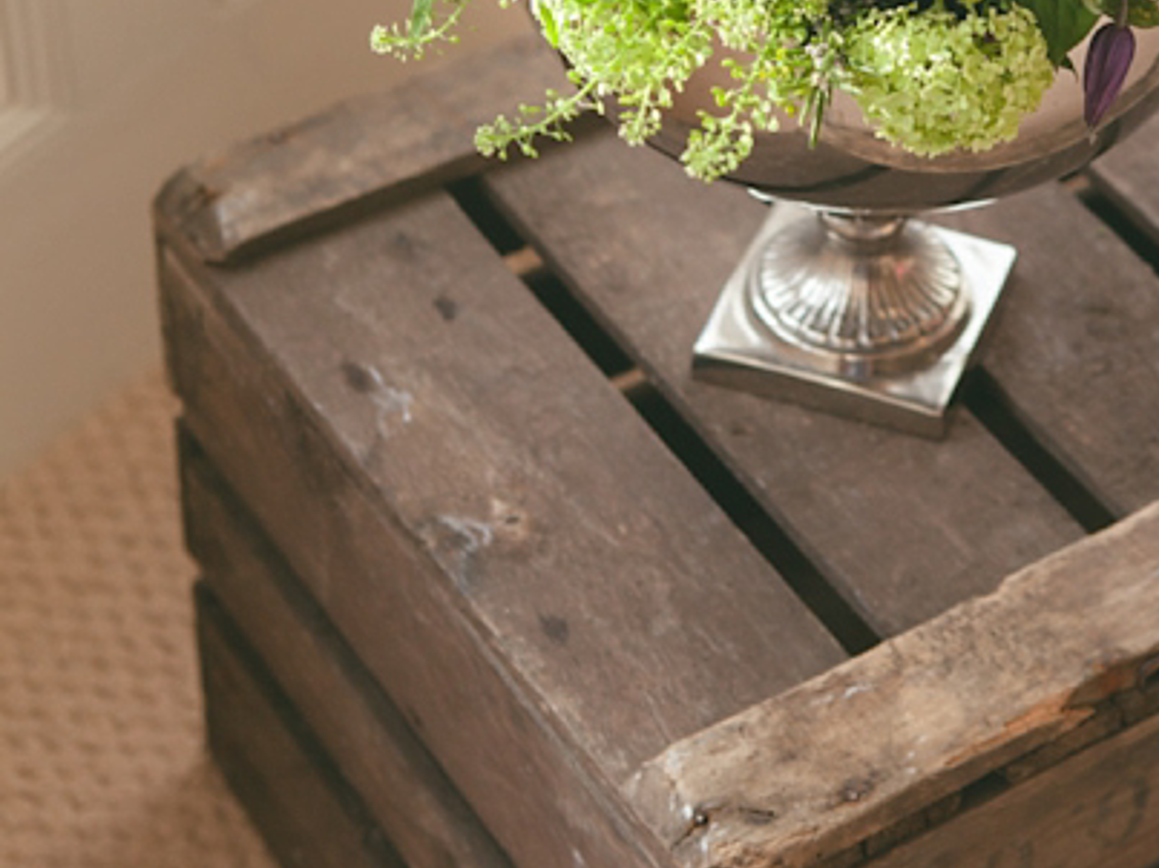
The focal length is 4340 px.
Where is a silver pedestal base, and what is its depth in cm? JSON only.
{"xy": [855, 314], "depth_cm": 150.8}
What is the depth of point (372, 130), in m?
1.580
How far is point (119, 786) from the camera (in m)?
1.746
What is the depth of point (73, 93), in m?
1.807
